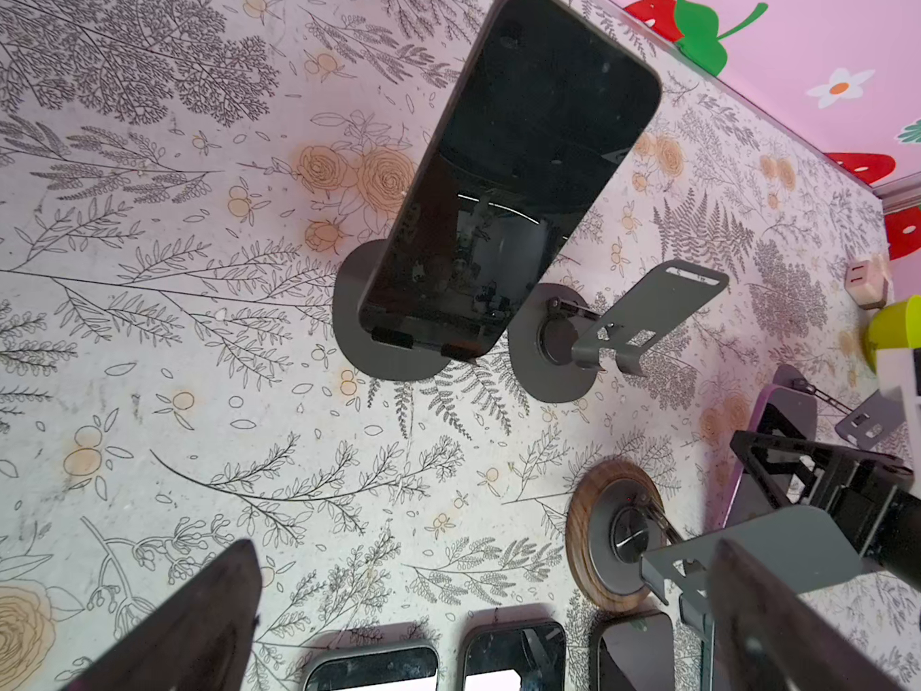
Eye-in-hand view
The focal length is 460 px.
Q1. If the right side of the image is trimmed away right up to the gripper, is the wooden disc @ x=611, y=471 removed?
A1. yes

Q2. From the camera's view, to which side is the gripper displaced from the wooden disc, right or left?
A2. left

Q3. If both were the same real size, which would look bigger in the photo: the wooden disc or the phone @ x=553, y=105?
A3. the phone

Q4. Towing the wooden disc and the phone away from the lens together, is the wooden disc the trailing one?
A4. no

